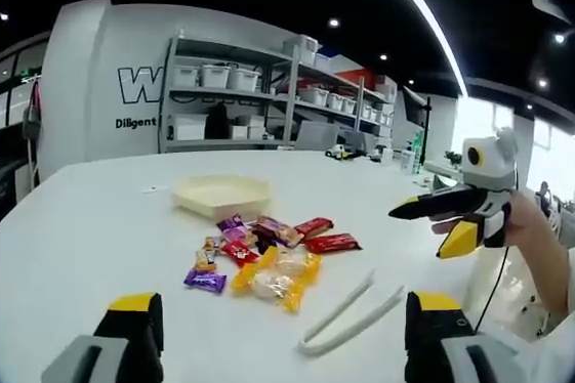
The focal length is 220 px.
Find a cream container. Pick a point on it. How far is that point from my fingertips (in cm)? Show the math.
Where the fingertips would meet: pixel (279, 284), depth ~ 12.4 cm
Cream container: pixel (223, 196), depth ~ 45.7 cm
Ahead = object depth - fingertip depth = 45.7 - 12.4 = 33.3 cm
Right of the fingertips ~ -12.7 cm
Down from the fingertips ~ -6.2 cm
Total distance = sqrt(ahead**2 + right**2 + down**2) = sqrt(33.3**2 + (-12.7)**2 + (-6.2)**2) = 36.2 cm
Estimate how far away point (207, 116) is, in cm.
225.8
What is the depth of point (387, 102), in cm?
380.8
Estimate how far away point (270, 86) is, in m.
2.732
